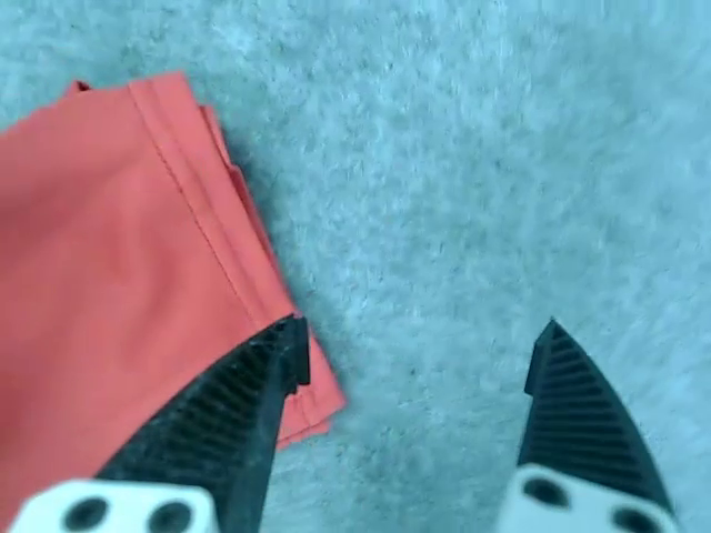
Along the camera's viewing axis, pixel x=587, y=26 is 0.217 meters out.
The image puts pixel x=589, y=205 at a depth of 0.225 meters.
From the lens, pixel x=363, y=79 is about 0.207 meters away.
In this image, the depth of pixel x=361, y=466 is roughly 0.223 meters.
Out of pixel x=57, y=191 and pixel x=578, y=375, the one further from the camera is pixel x=57, y=191.
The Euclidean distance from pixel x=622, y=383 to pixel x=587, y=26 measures 0.161 meters.
